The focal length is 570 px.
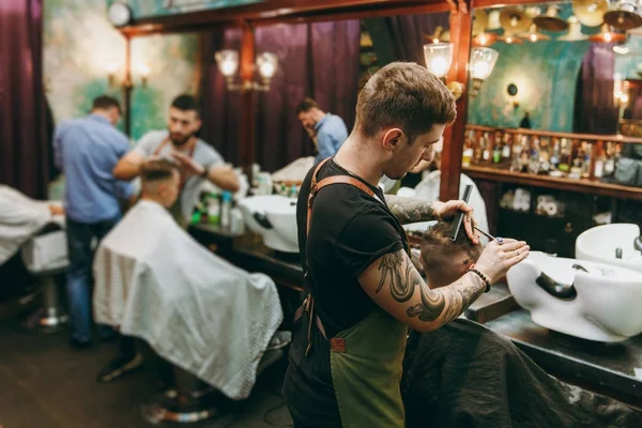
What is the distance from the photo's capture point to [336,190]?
128 cm

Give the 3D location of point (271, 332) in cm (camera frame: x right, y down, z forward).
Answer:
(-23, 55, 267)

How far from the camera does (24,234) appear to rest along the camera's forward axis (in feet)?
12.3

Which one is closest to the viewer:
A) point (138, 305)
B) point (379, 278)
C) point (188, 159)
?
point (379, 278)

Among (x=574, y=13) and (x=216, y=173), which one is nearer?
(x=574, y=13)

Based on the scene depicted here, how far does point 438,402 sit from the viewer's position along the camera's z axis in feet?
4.85

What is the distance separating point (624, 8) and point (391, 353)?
1.55 meters

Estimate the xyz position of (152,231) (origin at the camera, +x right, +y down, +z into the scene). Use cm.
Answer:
(-81, 9, 276)

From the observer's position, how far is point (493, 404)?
4.62 ft

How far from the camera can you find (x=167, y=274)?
2.62m

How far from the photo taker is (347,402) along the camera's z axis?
1377 mm

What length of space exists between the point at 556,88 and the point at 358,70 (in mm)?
1006

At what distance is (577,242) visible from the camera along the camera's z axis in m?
2.20

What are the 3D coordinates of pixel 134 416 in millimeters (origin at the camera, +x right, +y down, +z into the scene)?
(-949, 1030, 2904)

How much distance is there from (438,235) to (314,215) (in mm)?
502

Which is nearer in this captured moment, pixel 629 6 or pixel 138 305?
pixel 629 6

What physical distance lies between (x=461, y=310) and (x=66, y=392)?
8.44ft

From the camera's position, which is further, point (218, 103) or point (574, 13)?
point (218, 103)

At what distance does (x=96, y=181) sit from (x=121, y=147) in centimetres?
27

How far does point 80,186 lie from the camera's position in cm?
361

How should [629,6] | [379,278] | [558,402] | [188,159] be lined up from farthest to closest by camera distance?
[188,159] → [629,6] → [558,402] → [379,278]

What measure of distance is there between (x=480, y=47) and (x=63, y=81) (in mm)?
3387

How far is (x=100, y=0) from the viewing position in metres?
4.52
